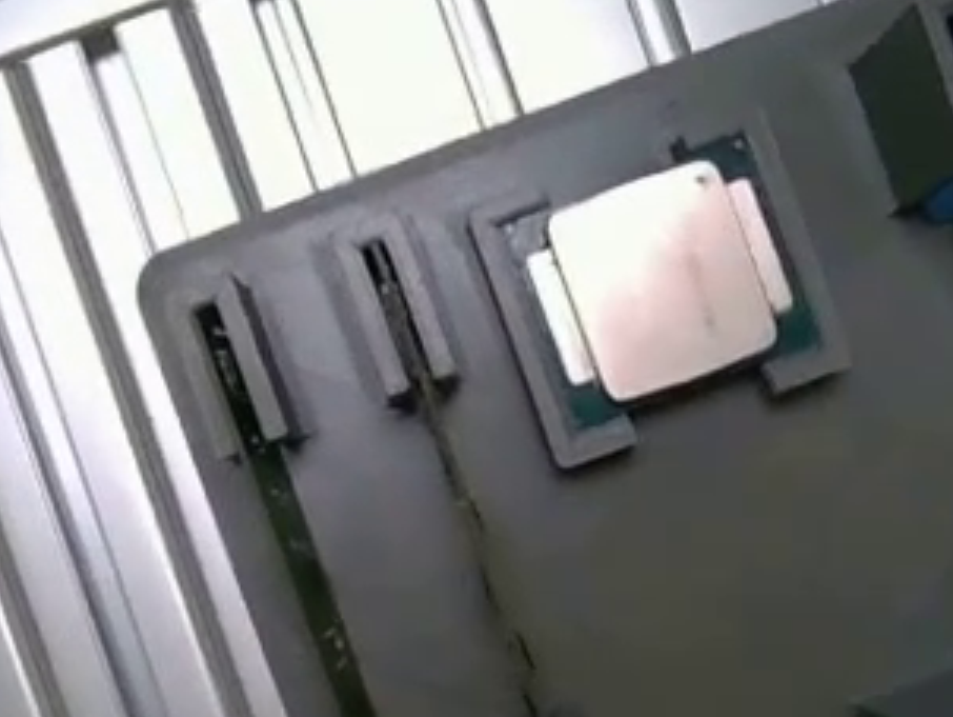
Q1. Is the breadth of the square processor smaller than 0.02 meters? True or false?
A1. False.

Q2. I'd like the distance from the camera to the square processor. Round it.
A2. 0.25 meters.

